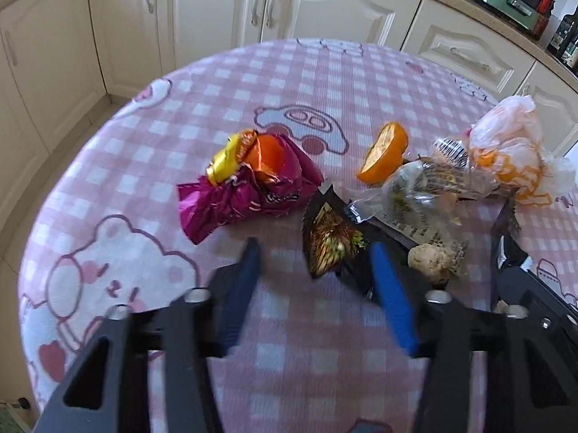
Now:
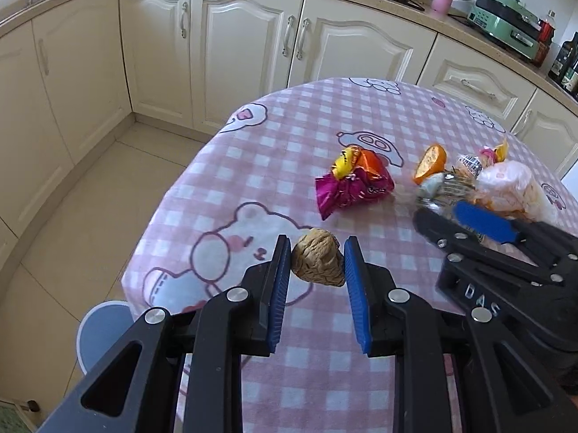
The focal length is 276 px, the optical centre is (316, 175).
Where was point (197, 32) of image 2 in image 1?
[163, 6]
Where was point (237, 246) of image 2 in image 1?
[91, 275]
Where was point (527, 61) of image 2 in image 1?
[525, 32]
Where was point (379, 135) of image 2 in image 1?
[318, 109]
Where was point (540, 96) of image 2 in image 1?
[539, 70]
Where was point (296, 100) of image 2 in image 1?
[214, 69]
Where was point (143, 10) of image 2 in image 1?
out of view
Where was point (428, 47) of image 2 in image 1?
[412, 11]
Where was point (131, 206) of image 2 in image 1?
hidden
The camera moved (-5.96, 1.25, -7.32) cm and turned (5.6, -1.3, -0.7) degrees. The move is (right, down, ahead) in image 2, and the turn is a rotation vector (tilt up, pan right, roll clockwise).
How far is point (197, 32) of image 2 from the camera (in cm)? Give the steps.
Match in image 1: (163, 6)
Lens distortion: too large to triangulate
Depth ~ 81.5 cm
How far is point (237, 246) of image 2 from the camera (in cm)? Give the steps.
Match in image 1: (91, 275)
Lens distortion: too large to triangulate
Depth ~ 16.5 cm
